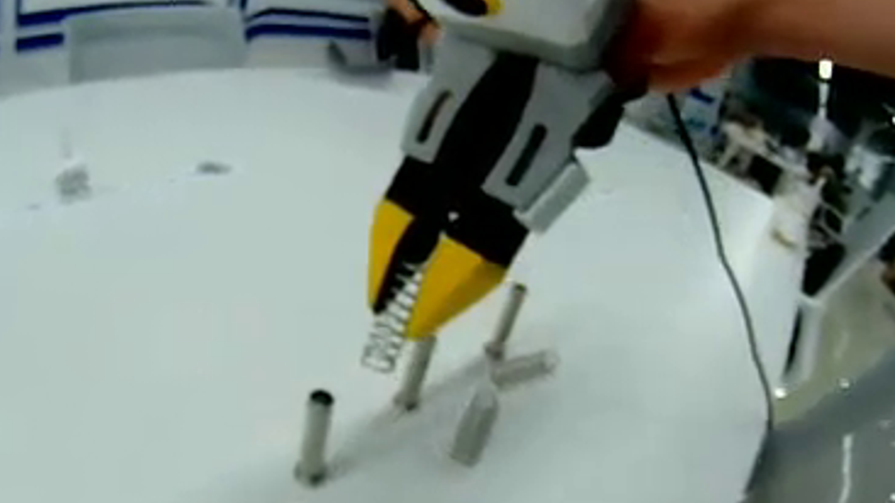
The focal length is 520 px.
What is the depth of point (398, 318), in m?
0.22
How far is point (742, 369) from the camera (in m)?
0.42
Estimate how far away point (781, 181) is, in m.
3.96
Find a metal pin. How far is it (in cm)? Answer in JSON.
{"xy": [315, 418], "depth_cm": 22.7}
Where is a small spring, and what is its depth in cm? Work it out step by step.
Location: (386, 338)
Edges: (376, 368), (412, 270)
Size in the image = sqrt((412 - 376)^2 + (368 - 270)^2) = 104 px
True size: about 4.8 cm
Depth = focal length * true size / size in the image = 520 * 4.8 / 104 = 24.0 cm
